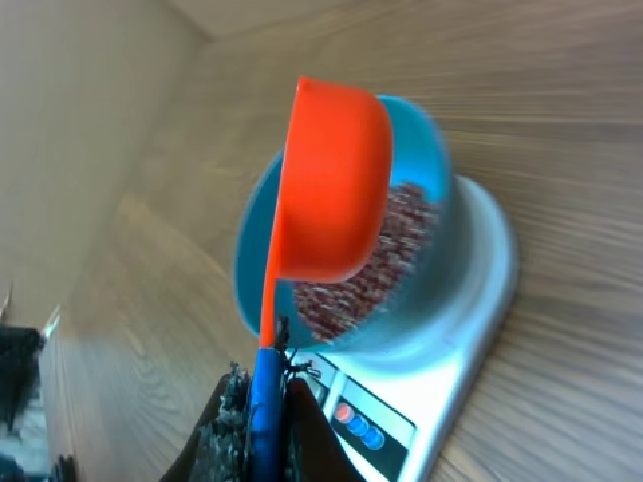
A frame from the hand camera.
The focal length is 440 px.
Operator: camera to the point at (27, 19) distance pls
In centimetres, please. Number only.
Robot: 73.2
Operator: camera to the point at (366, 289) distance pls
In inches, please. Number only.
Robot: 11.0
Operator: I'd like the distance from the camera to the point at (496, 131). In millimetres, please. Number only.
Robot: 335
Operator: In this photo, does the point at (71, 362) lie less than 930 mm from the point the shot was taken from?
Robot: yes
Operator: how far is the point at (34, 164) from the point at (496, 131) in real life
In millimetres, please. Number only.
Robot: 852
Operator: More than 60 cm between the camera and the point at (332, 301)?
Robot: no
